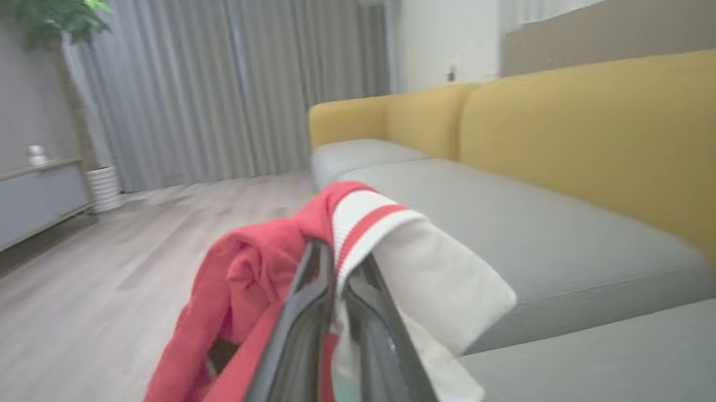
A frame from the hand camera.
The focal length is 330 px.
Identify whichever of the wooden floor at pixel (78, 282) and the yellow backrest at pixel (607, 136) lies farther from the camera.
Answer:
the wooden floor
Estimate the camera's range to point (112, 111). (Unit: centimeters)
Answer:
308.2cm
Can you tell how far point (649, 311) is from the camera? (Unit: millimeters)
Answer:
530mm
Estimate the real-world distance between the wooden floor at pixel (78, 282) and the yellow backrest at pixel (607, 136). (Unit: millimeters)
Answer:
2051mm
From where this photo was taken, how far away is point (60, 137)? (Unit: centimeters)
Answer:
243.0cm
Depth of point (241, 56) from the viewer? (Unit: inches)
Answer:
125.8in
